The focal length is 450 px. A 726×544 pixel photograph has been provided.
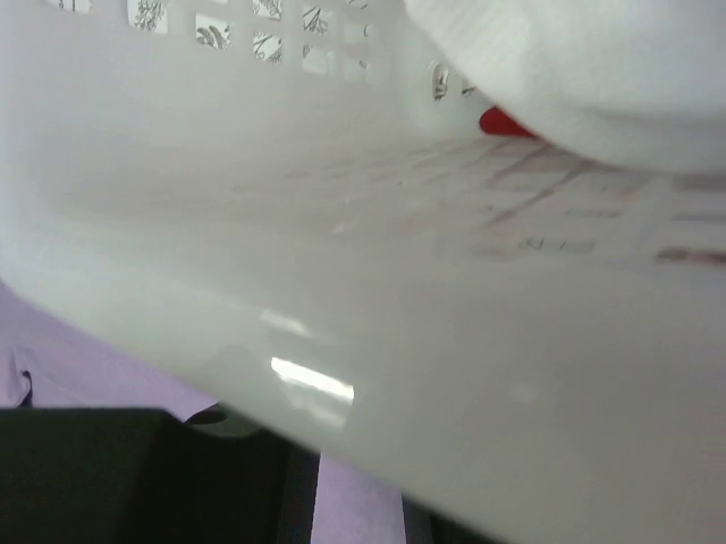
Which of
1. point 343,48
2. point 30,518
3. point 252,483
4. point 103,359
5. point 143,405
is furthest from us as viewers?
point 103,359

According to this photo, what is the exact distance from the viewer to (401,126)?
0.497ft

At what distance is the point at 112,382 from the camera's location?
0.969 feet

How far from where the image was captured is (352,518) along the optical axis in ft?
0.58

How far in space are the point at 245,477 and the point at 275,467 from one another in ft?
0.04

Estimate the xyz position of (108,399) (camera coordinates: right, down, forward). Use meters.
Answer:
(-0.174, 0.084, 0.302)

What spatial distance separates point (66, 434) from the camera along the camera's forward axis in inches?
1.31

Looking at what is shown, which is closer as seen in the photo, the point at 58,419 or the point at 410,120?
the point at 58,419

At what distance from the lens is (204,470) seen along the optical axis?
45mm

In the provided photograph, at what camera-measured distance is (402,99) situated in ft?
0.49

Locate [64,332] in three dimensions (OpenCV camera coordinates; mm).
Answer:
(-230, 43, 340)

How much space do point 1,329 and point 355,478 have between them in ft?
1.46

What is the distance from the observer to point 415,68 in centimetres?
14.4

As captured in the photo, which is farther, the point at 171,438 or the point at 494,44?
the point at 494,44

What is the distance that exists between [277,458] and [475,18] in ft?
0.24

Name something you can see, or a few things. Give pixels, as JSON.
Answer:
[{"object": "white lattice basket", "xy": [340, 283]}]

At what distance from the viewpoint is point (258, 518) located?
0.06m
